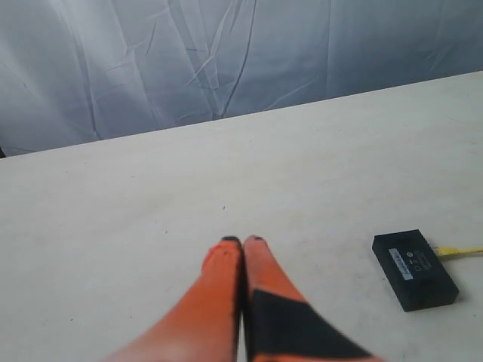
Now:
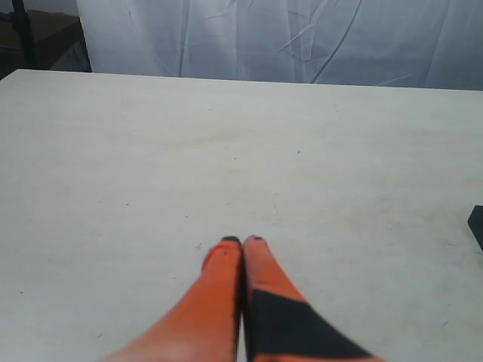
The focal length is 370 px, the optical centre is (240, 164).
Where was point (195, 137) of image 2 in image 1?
[123, 216]
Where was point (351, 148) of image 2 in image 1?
[269, 191]
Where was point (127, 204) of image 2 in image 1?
[72, 319]
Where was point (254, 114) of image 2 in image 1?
[176, 171]
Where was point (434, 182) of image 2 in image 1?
[342, 210]
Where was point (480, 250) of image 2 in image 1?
[384, 275]
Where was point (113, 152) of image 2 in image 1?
[45, 259]
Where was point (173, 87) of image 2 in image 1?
[91, 155]
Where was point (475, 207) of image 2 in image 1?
[375, 237]
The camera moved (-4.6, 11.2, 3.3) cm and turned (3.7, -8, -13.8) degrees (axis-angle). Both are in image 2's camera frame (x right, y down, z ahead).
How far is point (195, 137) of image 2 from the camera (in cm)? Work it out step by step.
Same point in image 1: (123, 216)
Lens distortion: small
Without the rotation = (123, 216) rotated by (-3.7, 8, 13.8) degrees = (165, 215)
Disparity in y = 215 - 137 = 78 px
Pixels from centre = 215 - 164 = 51 px
Depth = (focal length * move down - pixels from centre * move ahead) / disparity = (370 * 11.2 - 51 * 3.3) / 78 = (4144 - 168.3) / 78 = 3975.7 / 78 = 51.0 cm
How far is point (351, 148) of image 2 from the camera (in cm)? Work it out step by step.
Same point in image 1: (269, 191)
Lens distortion: small
Without the rotation = (269, 191) rotated by (-3.7, 8, 13.8) degrees = (311, 228)
Disparity in y = 228 - 148 = 80 px
Pixels from centre = 228 - 164 = 64 px
Depth = (focal length * move down - pixels from centre * move ahead) / disparity = (370 * 11.2 - 64 * 3.3) / 80 = (4144 - 211.2) / 80 = 3932.8 / 80 = 49.2 cm
